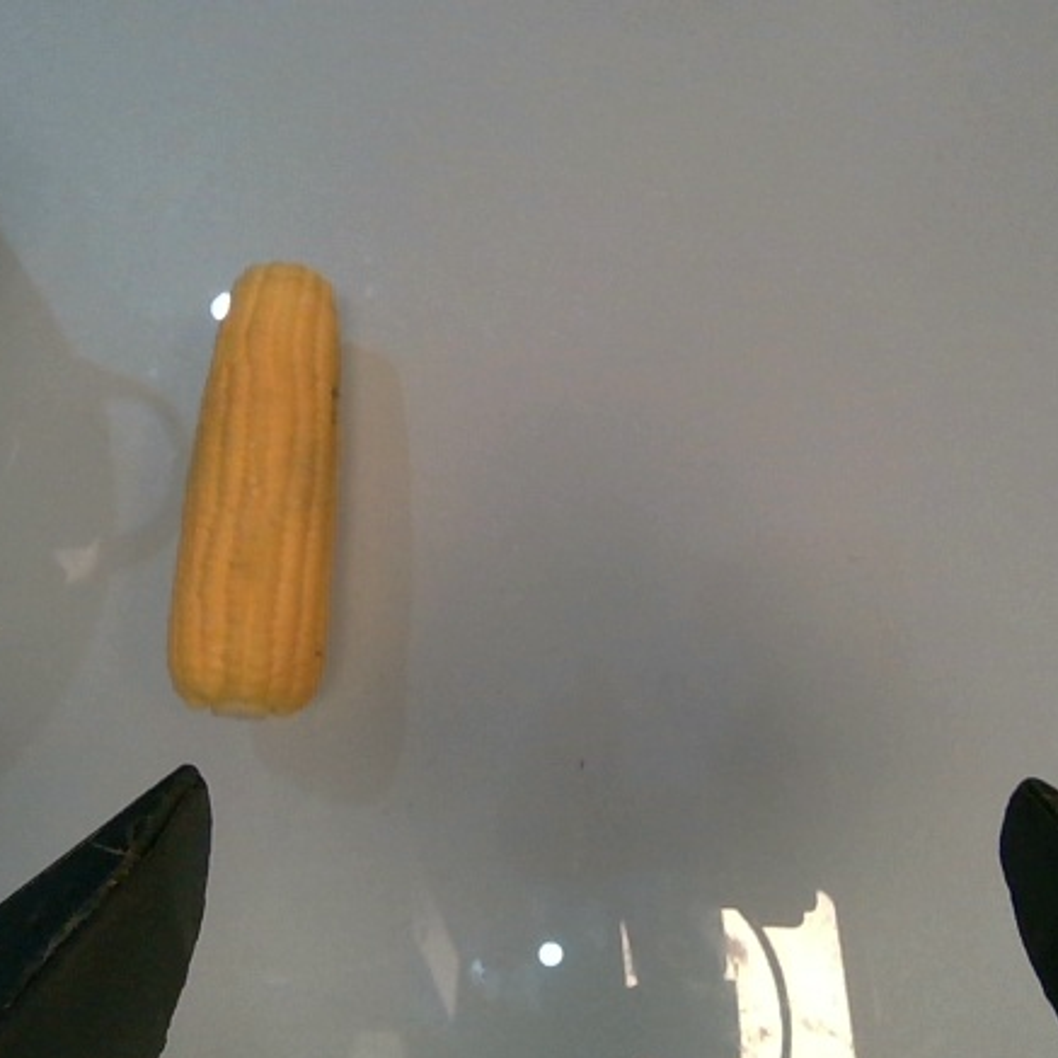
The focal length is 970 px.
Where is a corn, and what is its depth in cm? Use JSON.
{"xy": [257, 490], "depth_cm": 30.6}
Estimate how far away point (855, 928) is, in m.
0.310
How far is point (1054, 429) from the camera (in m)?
0.340
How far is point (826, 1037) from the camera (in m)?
0.303
